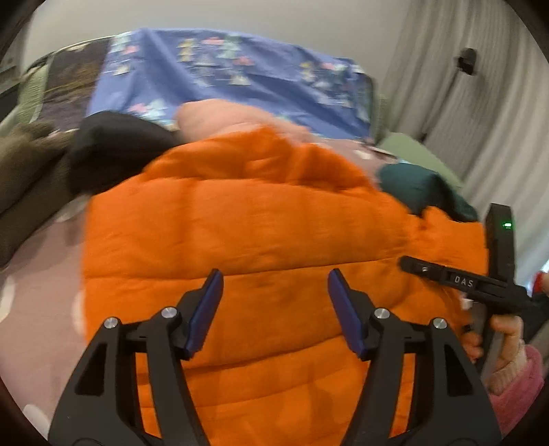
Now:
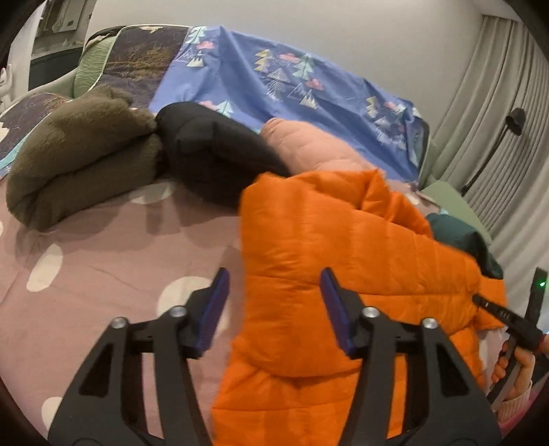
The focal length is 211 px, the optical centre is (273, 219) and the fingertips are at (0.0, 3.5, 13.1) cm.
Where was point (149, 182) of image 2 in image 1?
[69, 198]
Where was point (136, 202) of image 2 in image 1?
[59, 221]
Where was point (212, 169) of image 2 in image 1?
[110, 171]
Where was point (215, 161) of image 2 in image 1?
[111, 162]
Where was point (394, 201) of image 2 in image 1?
[302, 155]
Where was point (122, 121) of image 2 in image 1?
[27, 155]
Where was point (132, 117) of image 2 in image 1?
[34, 148]
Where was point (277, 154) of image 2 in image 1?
[170, 139]
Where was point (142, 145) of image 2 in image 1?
[55, 167]
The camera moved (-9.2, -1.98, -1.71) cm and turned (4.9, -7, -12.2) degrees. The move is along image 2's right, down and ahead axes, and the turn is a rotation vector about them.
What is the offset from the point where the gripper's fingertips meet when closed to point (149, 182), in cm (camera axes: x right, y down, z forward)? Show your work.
In image 1: (69, 198)
Lens distortion: too large to triangulate
Depth ≈ 24.8 cm
Right of the camera ≈ -16.9 cm
Down from the camera ≈ -5.1 cm
Offset = (right, down, depth) − fingertips = (-16.9, -5.1, 24.8) − (0.0, 3.5, 13.1) = (-16.9, -8.6, 11.7) cm
Between the fingers? no
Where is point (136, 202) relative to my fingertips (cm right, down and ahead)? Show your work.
In image 1: (59, 221)
Lens distortion: too large to triangulate
Depth ≈ 22.7 cm
Right of the camera ≈ -17.6 cm
Down from the camera ≈ -2.1 cm
Offset = (right, down, depth) − fingertips = (-17.6, -2.1, 22.7) − (0.0, 3.5, 13.1) = (-17.6, -5.6, 9.6) cm
Between the fingers? no
